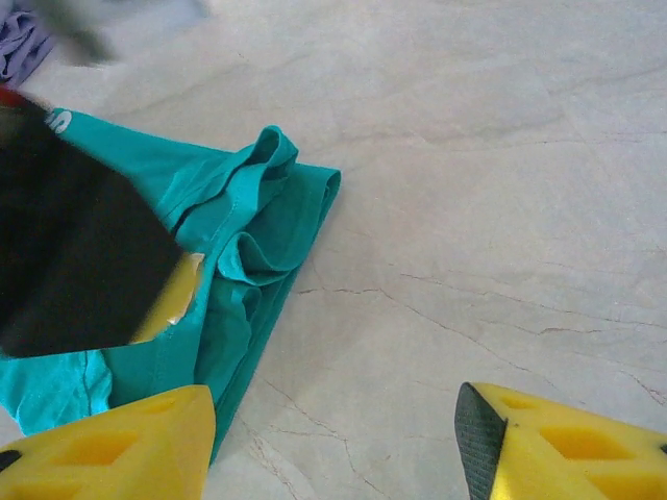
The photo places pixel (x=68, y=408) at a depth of 229 millimeters.
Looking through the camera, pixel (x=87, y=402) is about 226 millimeters away.
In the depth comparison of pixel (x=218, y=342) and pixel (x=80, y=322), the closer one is pixel (x=80, y=322).
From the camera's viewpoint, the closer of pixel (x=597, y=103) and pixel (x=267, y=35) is pixel (x=597, y=103).
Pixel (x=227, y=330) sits 235 millimeters from the camera.
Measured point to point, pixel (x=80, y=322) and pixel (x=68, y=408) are 152 millimeters apart.
